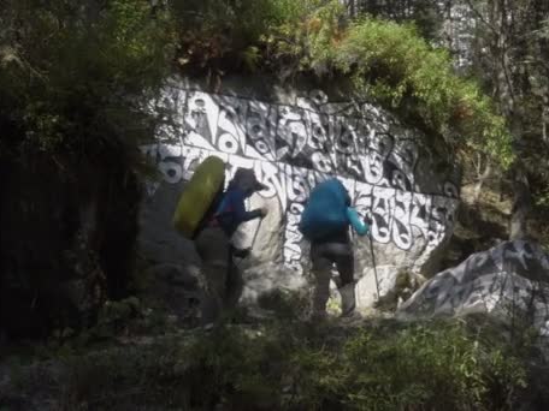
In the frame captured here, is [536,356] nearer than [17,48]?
Yes

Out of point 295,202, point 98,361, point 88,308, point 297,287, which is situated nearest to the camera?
point 98,361

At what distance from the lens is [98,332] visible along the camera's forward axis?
22.6 ft

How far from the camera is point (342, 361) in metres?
5.89

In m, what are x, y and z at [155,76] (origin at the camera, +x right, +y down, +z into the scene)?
(-1.02, -1.11, 7.92)

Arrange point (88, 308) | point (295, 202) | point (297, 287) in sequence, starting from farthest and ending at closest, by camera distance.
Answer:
point (295, 202), point (297, 287), point (88, 308)

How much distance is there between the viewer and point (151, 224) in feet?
38.3

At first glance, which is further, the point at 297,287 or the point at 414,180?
the point at 414,180

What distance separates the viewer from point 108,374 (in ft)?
19.1

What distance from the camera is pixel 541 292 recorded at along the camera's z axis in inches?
279

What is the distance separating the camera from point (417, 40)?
12.7 metres

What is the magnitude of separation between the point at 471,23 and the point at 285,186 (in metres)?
6.04

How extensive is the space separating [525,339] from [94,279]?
3.51 m

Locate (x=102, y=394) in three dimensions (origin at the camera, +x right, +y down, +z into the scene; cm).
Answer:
(-108, 119, 579)

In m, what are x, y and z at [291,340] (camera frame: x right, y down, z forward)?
(0.12, 0.90, 6.07)

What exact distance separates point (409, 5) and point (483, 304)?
37.1 feet

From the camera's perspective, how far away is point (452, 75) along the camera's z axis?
42.2 feet

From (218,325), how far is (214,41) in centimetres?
689

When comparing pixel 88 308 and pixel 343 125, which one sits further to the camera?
pixel 343 125

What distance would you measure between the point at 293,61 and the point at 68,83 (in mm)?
5803

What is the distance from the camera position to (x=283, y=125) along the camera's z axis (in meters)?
12.6

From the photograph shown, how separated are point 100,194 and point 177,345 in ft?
7.46

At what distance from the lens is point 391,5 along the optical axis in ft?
57.0
